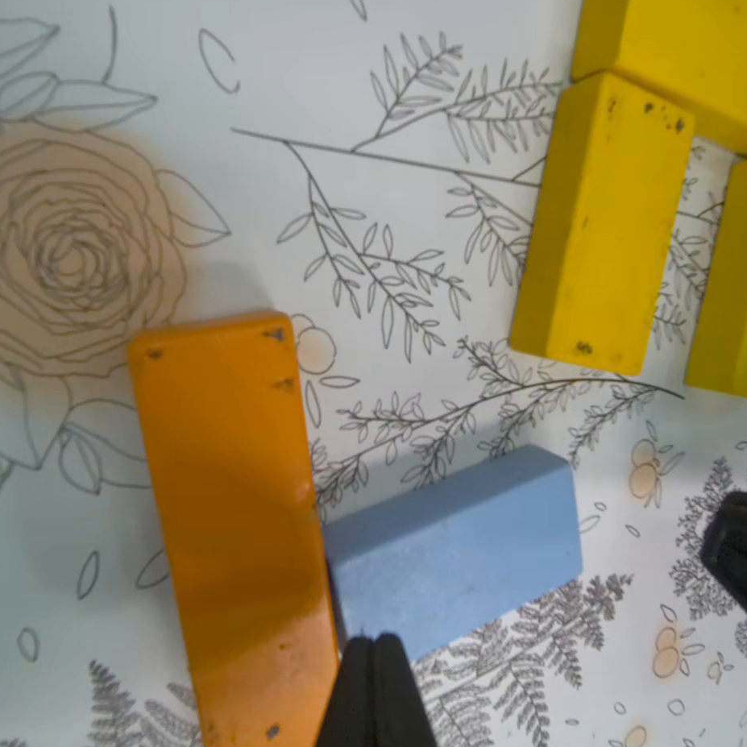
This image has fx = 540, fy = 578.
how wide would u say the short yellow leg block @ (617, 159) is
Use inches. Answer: 1.3 inches
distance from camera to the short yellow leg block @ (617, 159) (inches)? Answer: 4.7 inches
